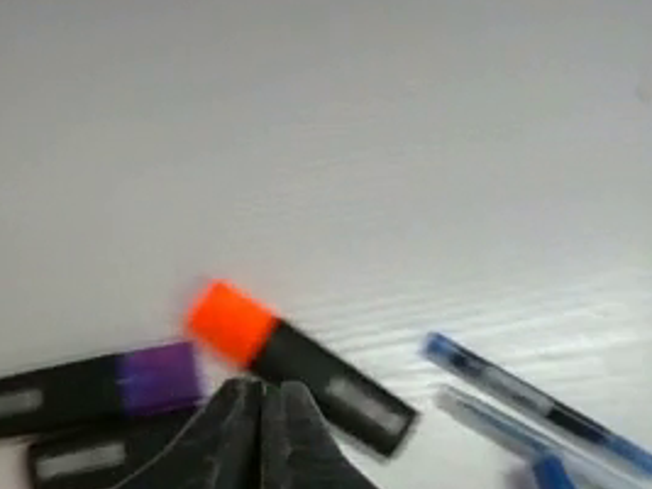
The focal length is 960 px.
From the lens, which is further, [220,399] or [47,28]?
[47,28]

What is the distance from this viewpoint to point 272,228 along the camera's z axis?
43.1cm

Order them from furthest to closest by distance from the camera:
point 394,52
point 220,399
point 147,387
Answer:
point 394,52, point 147,387, point 220,399

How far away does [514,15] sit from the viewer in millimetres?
491

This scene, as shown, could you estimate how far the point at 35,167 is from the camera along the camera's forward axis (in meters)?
0.428

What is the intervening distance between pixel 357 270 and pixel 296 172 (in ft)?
0.179

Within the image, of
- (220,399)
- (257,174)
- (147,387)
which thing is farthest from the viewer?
(257,174)

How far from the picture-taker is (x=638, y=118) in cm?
47.7

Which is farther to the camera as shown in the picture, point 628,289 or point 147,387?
point 628,289

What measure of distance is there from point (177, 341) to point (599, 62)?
0.253 m

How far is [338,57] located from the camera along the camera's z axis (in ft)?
1.538

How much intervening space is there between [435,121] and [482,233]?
60 millimetres

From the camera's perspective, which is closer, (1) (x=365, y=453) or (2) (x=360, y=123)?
(1) (x=365, y=453)

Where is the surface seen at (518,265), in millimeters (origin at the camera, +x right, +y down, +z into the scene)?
(88, 10, 439)

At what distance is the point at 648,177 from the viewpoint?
0.465 m

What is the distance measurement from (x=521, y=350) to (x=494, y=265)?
0.041 meters

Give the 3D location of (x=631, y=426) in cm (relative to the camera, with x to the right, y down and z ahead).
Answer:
(13.3, 8.0, 41.7)

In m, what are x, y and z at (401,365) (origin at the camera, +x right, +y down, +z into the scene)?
(0.033, 0.053, 0.414)

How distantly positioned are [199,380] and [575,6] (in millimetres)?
275

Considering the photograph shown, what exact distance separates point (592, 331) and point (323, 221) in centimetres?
13.1

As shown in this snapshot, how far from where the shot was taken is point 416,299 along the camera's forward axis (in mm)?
427

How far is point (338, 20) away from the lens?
0.477 m

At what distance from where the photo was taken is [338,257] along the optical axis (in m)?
0.430
